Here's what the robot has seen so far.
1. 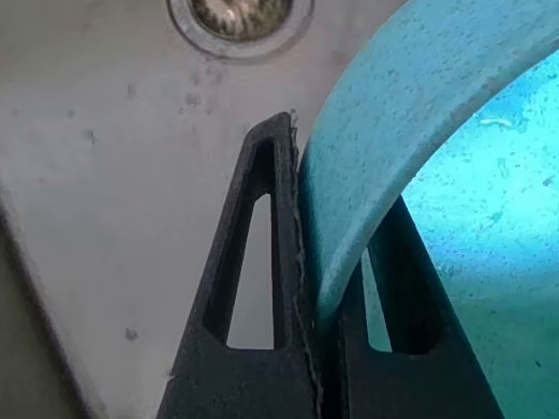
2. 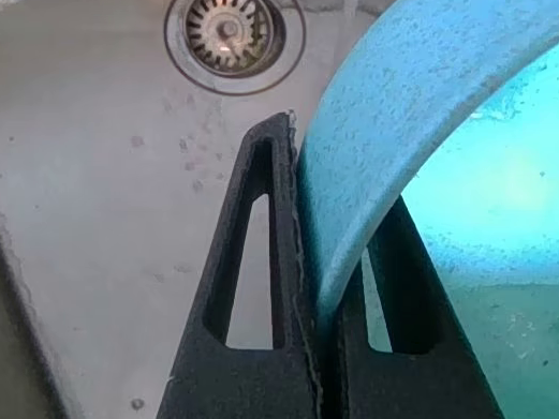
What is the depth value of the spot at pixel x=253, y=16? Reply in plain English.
Its depth is about 23.7 inches.

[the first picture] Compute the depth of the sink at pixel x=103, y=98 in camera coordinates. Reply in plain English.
Its depth is about 21.2 inches.

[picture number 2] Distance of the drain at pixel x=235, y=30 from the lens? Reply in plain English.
Roughly 23.4 inches.

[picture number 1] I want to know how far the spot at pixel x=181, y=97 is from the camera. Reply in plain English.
Roughly 21.6 inches from the viewpoint.

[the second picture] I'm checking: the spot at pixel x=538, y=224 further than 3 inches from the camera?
yes

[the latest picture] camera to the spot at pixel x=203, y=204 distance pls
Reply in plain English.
I'd say 21.7 inches.

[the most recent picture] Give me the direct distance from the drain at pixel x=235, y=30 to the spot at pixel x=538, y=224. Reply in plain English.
~17.8 inches

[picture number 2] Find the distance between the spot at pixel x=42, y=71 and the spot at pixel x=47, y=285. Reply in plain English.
Straight line: 7.1 inches.

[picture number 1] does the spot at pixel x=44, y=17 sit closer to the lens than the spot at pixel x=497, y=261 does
no

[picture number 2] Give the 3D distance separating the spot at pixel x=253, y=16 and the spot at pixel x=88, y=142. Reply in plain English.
They're about 7.2 inches apart.

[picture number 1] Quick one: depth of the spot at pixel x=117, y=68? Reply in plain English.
Roughly 21.5 inches from the viewpoint.

